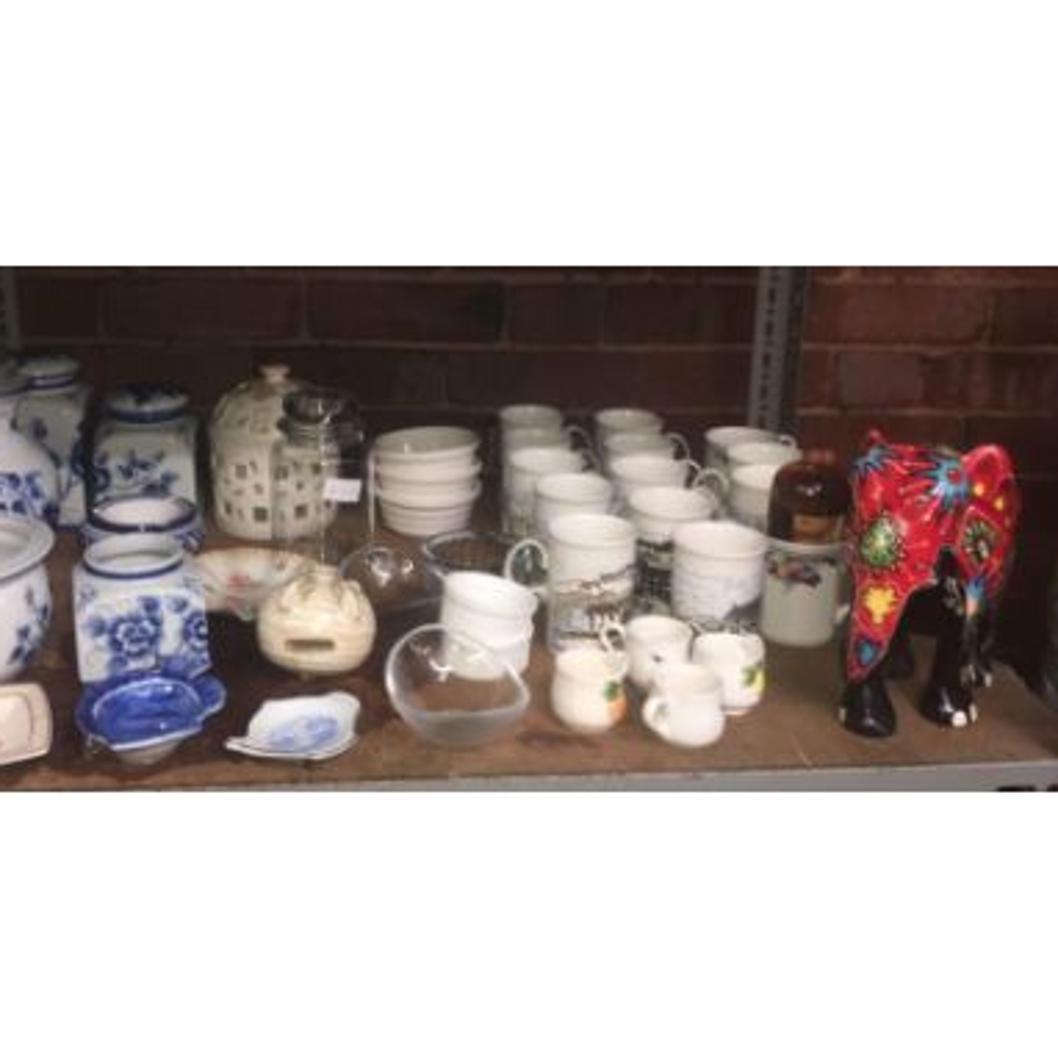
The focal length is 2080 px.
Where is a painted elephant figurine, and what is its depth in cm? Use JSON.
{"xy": [918, 555], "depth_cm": 178.2}
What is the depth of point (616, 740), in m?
1.84
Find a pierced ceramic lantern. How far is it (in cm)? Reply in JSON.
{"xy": [247, 452], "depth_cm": 219.5}
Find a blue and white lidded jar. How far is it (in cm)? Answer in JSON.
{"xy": [56, 425], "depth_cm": 224.3}
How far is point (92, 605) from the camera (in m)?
1.88
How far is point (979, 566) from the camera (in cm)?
182.4
